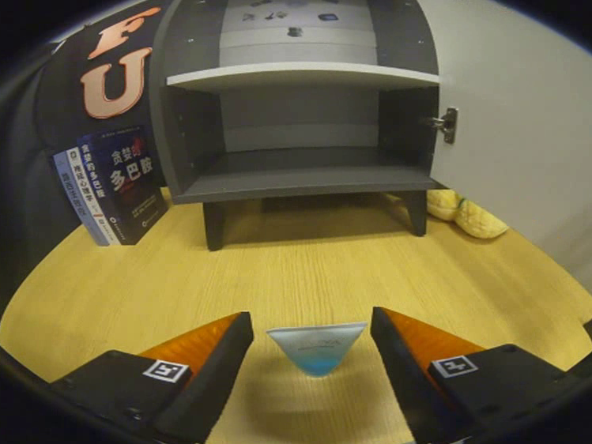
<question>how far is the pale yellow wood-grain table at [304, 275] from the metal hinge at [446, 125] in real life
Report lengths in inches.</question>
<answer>Straight line: 13 in.</answer>
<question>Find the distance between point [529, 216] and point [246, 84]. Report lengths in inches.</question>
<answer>It's about 20 in.</answer>
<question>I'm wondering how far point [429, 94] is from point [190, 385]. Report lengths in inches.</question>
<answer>About 20 in apart.</answer>
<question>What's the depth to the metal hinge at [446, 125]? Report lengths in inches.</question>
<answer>Depth: 12 in.</answer>
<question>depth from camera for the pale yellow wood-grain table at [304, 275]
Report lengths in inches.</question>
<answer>15 in.</answer>
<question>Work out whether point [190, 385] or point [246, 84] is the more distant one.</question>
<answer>Point [246, 84] is more distant.</answer>
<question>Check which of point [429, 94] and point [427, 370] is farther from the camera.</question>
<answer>The farther one is point [429, 94].</answer>
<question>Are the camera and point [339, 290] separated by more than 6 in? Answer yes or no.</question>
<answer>yes</answer>
